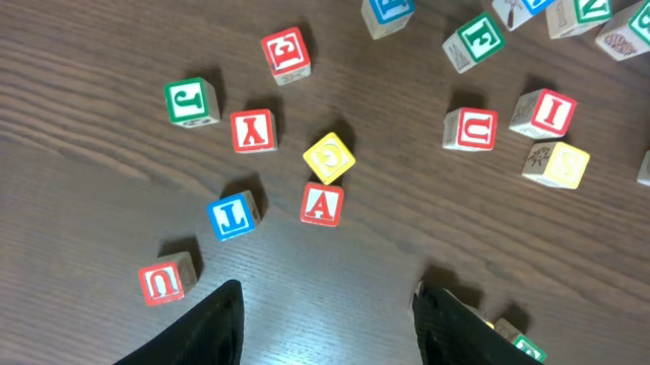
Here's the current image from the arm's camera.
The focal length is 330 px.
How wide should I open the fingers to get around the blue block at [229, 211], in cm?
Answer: Around 3.0 cm across.
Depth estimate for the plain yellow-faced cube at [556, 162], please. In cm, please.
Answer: It's about 25.8 cm away.
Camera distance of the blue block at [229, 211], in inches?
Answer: The camera is 9.9 in from the blue block at [229, 211].
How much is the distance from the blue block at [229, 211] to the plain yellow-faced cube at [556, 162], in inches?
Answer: Roughly 10.2 in in a straight line.
